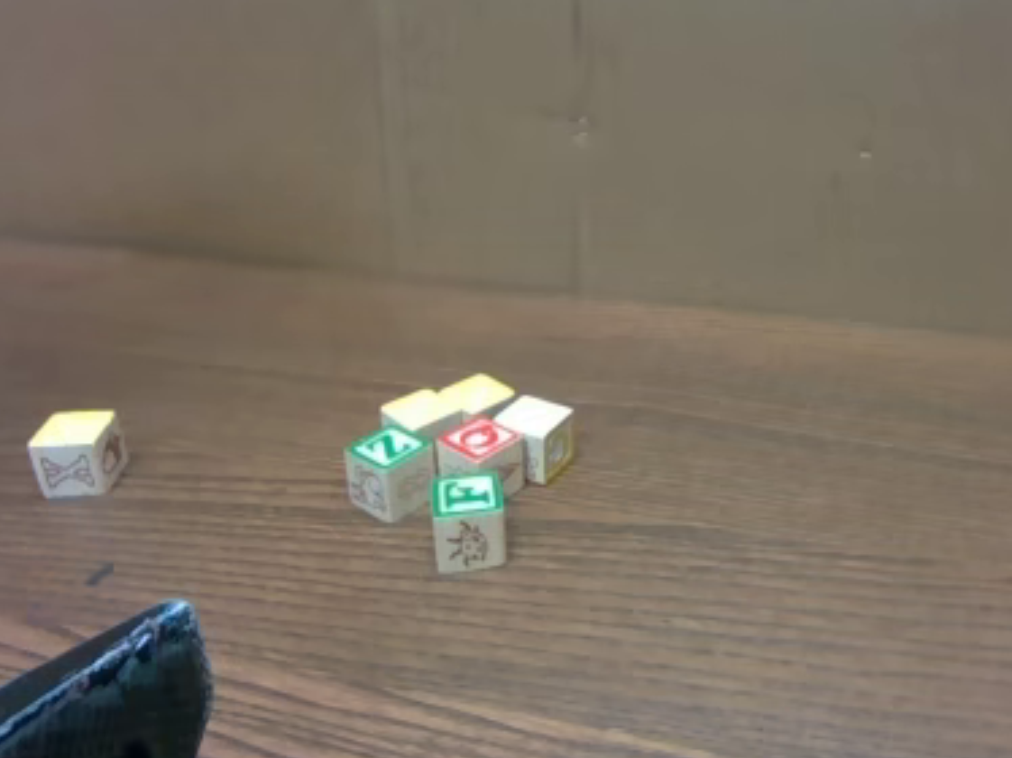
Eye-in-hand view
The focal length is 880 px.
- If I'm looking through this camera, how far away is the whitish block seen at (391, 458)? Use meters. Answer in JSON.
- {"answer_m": 0.405}
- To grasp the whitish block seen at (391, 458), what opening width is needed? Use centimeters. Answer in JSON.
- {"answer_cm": 4.0}
